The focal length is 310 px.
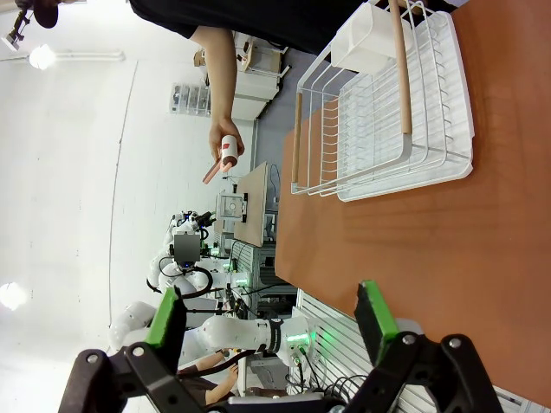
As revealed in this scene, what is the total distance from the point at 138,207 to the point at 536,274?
384.0cm

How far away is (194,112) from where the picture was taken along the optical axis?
12.795 ft

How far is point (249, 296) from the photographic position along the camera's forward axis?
194.0 centimetres

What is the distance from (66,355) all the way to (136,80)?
144.92 inches

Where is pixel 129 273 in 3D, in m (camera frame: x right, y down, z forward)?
(-1.768, 0.800, 3.459)

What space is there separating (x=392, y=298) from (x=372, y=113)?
0.40 meters

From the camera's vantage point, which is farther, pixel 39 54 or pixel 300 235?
pixel 39 54

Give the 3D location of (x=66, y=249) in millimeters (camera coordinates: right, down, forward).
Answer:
(-2531, 511, 3183)

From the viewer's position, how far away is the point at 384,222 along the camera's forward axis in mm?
620

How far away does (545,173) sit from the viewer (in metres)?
0.28

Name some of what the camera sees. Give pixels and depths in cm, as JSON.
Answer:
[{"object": "table", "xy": [449, 233], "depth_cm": 44.6}, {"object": "rack", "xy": [388, 112], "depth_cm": 62.3}]

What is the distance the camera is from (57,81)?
10.588 ft

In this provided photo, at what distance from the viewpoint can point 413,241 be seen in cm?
52.7

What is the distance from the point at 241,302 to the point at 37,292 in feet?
9.59

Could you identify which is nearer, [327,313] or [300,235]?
[327,313]

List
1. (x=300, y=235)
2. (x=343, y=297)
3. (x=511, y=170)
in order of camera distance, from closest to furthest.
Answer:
(x=511, y=170) → (x=343, y=297) → (x=300, y=235)

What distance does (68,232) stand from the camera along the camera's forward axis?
320.8 cm

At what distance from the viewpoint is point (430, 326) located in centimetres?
45.3
